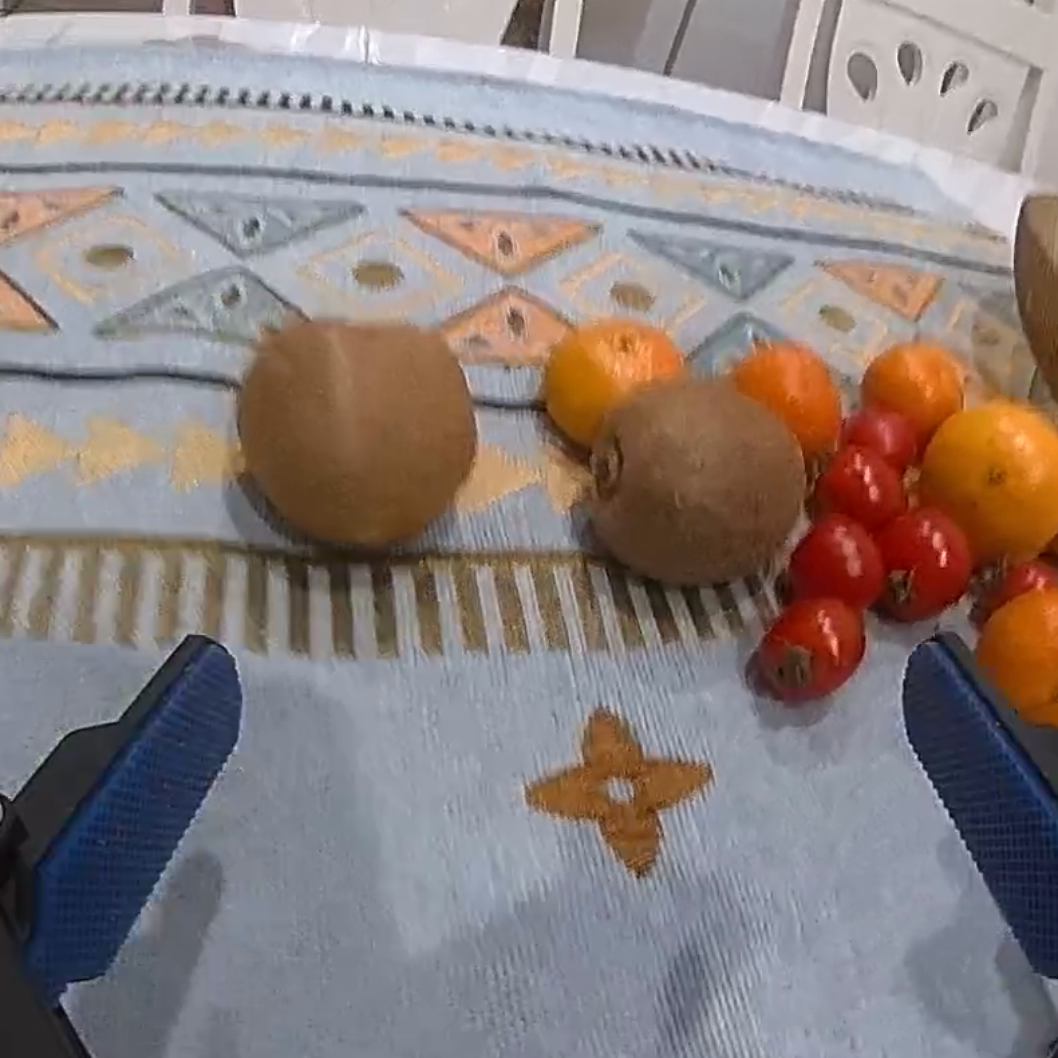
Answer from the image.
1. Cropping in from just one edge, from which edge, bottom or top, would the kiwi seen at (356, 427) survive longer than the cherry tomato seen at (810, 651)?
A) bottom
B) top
A)
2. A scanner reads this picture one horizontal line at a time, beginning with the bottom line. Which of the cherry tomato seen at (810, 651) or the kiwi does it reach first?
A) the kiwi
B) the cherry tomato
B)
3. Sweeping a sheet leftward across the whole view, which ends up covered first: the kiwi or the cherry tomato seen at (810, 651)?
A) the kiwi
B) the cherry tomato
B)
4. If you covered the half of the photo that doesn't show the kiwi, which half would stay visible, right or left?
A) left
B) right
A)
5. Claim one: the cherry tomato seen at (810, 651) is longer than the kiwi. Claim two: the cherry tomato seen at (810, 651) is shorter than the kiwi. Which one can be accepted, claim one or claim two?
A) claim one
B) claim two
B)
